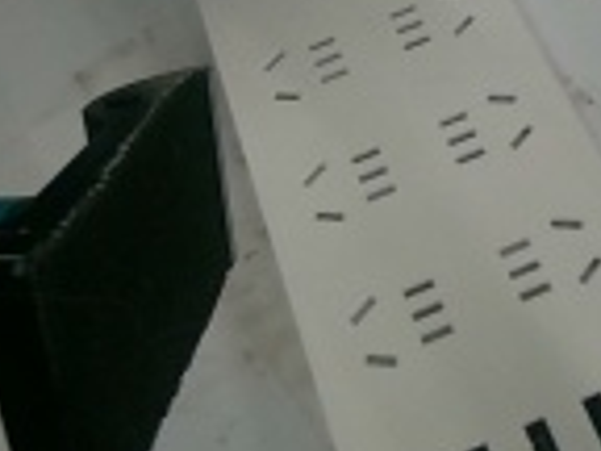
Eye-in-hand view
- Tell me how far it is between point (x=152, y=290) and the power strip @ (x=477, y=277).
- 13.3 cm.
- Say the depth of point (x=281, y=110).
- 25.7 cm.
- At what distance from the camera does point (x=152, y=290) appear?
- 9.7 cm.
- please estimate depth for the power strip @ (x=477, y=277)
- 21.6 cm.
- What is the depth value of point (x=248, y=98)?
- 26.2 cm.
